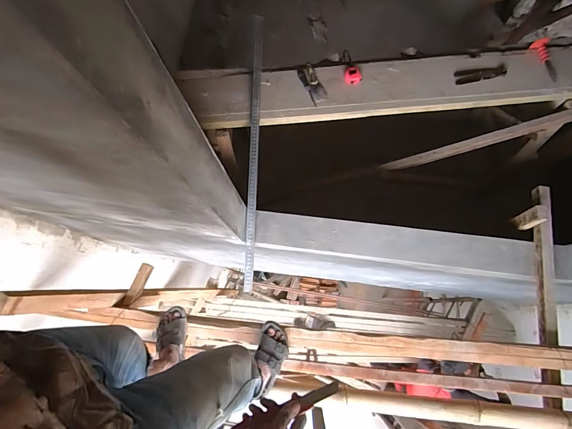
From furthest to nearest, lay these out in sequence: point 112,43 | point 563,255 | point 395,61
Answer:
1. point 395,61
2. point 563,255
3. point 112,43

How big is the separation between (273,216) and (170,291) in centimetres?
81.1

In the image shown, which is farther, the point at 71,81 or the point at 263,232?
the point at 263,232

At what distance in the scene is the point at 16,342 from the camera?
0.44 meters

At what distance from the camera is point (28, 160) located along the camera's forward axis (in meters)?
0.74

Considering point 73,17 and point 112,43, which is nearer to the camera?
point 73,17

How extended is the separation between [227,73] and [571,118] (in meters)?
1.55

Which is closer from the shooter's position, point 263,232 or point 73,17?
point 73,17

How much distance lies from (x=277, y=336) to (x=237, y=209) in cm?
48.6

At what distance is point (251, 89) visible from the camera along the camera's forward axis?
5.006 feet

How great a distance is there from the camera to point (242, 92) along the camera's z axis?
4.997ft

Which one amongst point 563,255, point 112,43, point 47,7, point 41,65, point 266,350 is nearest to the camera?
point 47,7

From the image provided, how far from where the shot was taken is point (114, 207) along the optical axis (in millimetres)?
1084

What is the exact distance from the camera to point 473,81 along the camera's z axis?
1501mm

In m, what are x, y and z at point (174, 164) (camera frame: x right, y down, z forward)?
(-0.225, -0.100, 0.687)

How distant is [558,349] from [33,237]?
2045 millimetres

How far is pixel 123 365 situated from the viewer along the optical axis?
0.77 m

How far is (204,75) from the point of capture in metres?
1.57

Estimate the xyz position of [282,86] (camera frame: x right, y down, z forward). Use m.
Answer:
(-0.014, -0.571, 1.519)

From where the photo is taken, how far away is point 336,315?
260.6cm

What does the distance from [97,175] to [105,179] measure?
26 mm

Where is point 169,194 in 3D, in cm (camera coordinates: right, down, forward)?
(-29.2, -5.0, 85.0)

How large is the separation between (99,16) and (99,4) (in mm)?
12
